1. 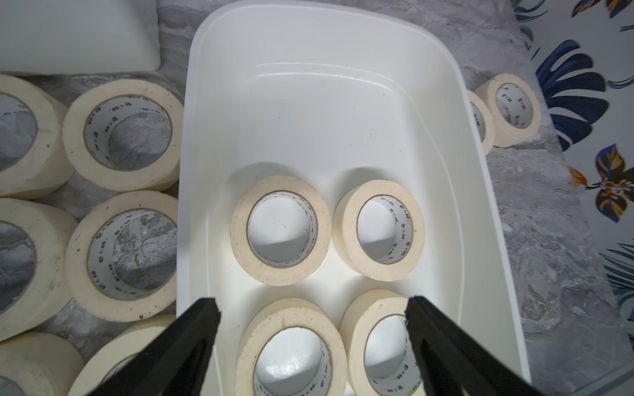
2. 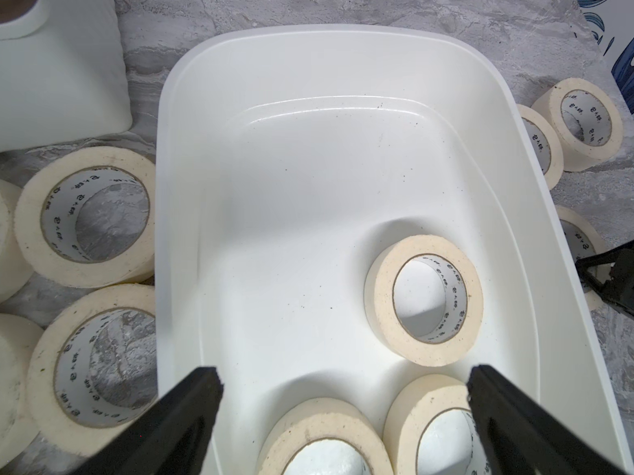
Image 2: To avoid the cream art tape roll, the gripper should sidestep right.
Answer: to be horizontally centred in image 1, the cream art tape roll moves right.
